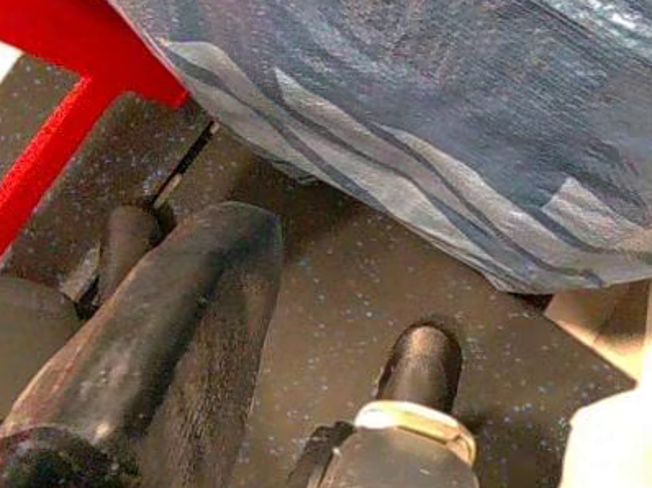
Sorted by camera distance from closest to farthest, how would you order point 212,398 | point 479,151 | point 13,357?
point 212,398 → point 479,151 → point 13,357

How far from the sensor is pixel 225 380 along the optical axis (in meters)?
0.08

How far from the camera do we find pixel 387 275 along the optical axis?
656mm

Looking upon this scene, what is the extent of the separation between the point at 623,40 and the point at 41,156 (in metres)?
0.54

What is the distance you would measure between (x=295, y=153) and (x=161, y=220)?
0.33 metres

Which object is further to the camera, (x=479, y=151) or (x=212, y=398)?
(x=479, y=151)

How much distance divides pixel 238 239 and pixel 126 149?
2.161 ft

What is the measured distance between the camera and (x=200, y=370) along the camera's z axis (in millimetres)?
70

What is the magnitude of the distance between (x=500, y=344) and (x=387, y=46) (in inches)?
18.90

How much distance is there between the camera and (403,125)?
26.8 cm

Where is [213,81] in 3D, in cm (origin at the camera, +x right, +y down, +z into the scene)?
(-6.0, -8.8, 36.0)

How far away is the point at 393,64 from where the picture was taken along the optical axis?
0.22m

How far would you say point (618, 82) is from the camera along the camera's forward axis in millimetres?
162

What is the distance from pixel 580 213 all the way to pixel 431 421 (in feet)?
0.44

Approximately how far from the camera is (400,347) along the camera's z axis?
633 mm

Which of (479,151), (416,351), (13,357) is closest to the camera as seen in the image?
(479,151)

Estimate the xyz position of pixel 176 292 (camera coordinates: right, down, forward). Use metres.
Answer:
(-0.015, 0.005, 0.071)

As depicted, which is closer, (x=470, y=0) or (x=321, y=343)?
(x=470, y=0)

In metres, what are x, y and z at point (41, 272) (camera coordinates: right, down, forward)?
(-0.292, 0.027, 0.732)

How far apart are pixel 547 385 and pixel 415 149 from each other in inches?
16.70

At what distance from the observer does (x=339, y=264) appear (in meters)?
0.67

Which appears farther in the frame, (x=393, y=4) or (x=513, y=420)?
(x=513, y=420)

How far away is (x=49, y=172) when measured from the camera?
603 millimetres
